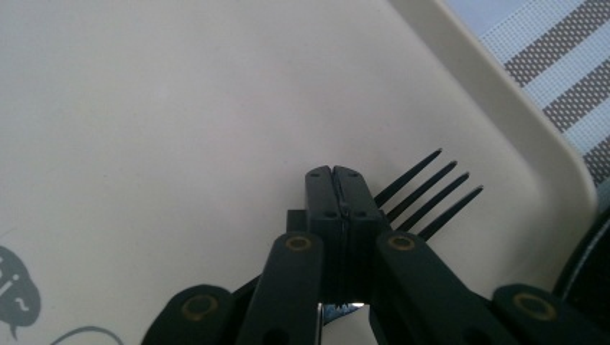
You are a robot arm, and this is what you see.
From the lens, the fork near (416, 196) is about 11 centimeters away.
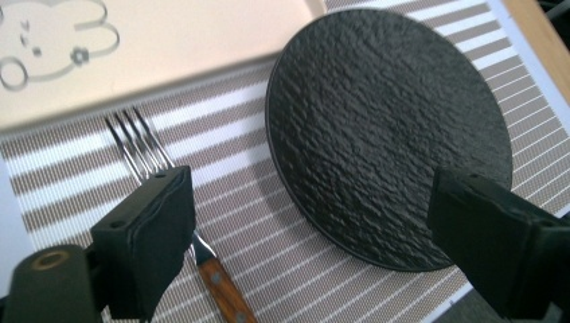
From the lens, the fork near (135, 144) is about 19 centimeters away.
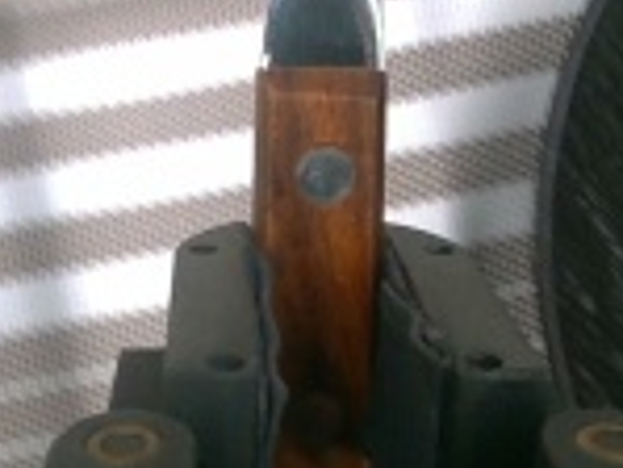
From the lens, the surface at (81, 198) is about 19 centimeters away.
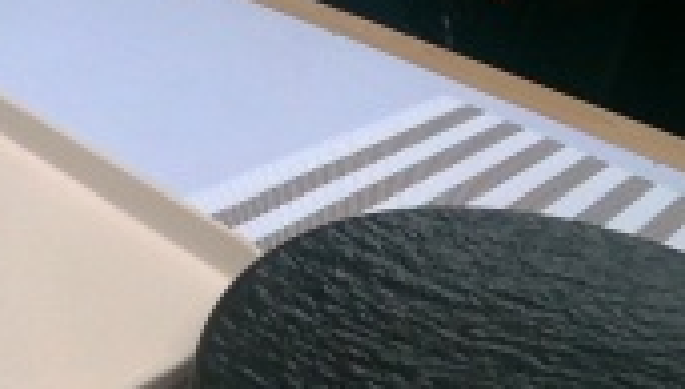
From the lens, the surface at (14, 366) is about 23 centimeters away.
